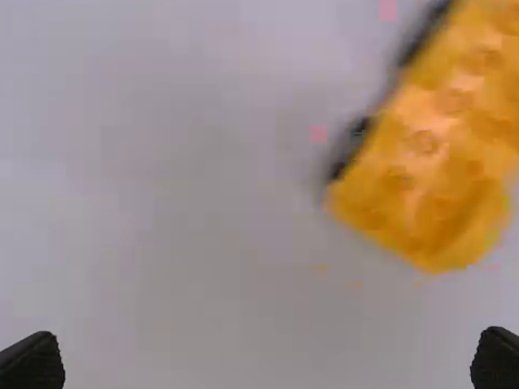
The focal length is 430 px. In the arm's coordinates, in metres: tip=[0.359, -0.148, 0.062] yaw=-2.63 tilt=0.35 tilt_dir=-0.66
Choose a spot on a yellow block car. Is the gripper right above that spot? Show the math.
Yellow block car: pixel (454, 129)
Where the gripper would land: (297, 251)
Offset right in the picture ≈ 0.055 m
Offset up in the picture ≈ 0.051 m
Picture right, in the arm's axes = (cos(yaw), sin(yaw)) = (cos(-2.63), sin(-2.63)) = (-0.872, -0.490)
Picture up, in the arm's axes = (-sin(yaw), cos(yaw)) = (0.490, -0.872)
Move = offset right * picture right + offset up * picture up = 0.055 * (-0.872, -0.490) + 0.051 * (0.490, -0.872) = (-0.023, -0.071) m
Target = tip + move = (0.359, -0.148) + (-0.023, -0.071) = (0.336, -0.219) m
Length of the move = sqrt((-0.023)^2 + (-0.071)^2) = 0.075 m
Lined up (within 0.02 m)? 0.075 >= 0.02, so no
